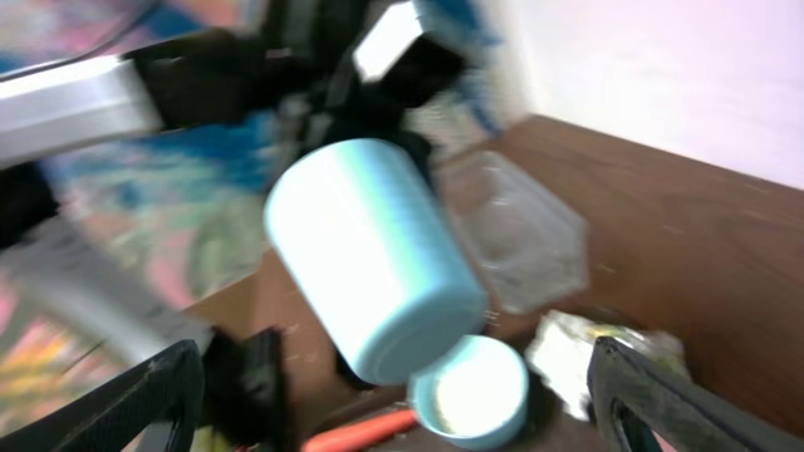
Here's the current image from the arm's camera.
[request] Do you know how far the fingertips are from the small light-blue cup at column 479, row 347? Give it in centimeters. Roughly is fine. Format: JSON
[reply] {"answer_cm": 40}
